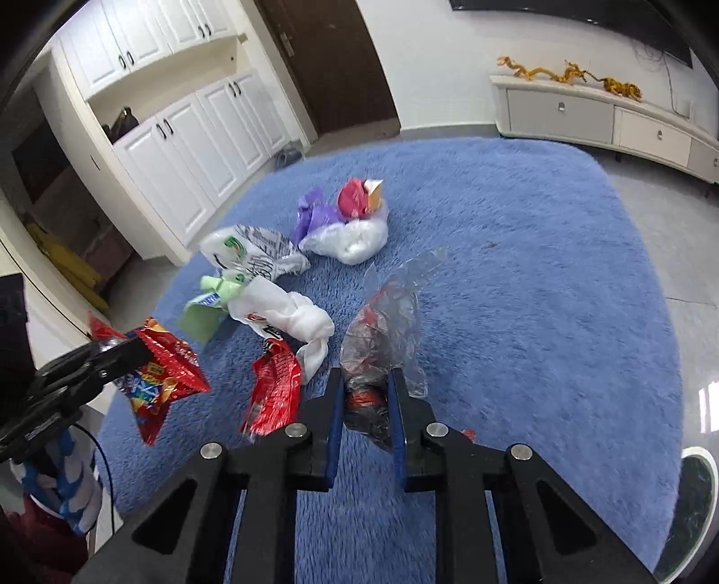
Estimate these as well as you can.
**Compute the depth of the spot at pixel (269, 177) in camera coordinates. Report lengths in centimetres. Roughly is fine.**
48

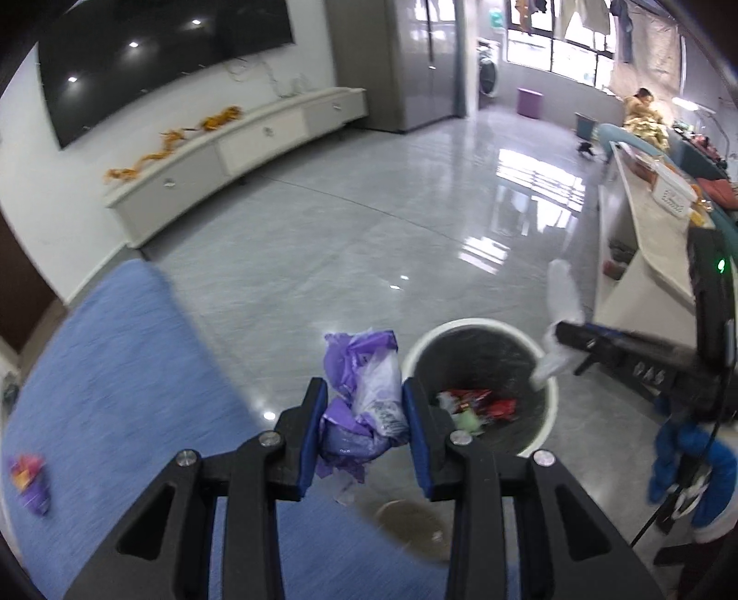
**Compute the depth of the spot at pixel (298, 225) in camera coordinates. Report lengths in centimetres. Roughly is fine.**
112

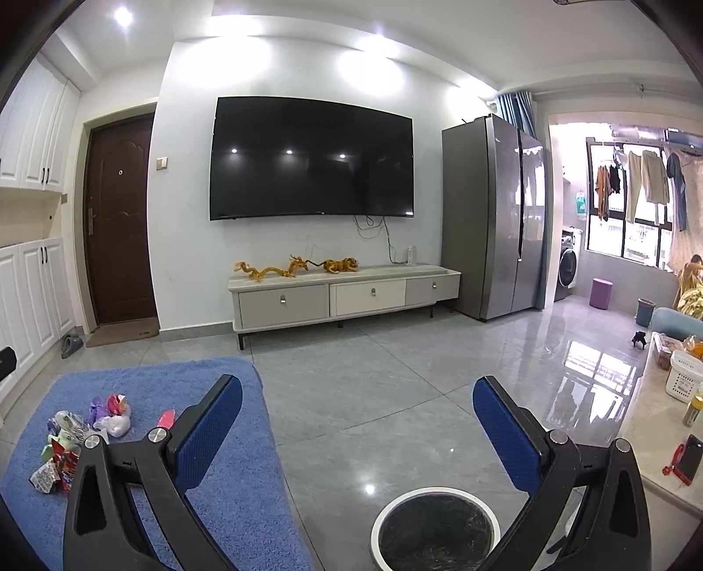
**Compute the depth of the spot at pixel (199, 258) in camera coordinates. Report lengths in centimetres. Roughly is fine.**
159

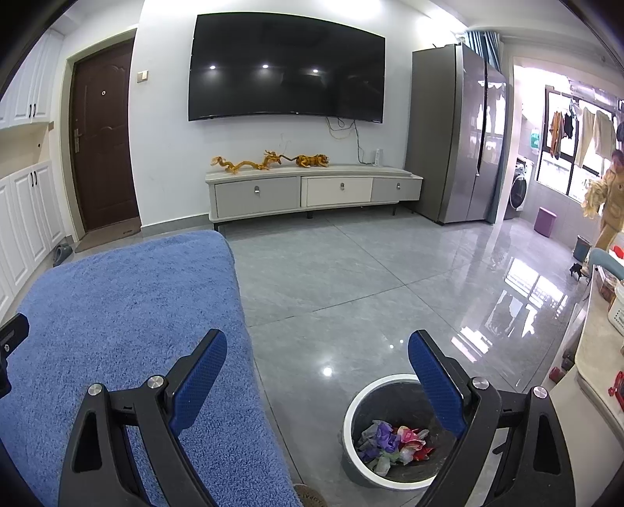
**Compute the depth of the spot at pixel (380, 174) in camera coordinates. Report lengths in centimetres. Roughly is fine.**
180

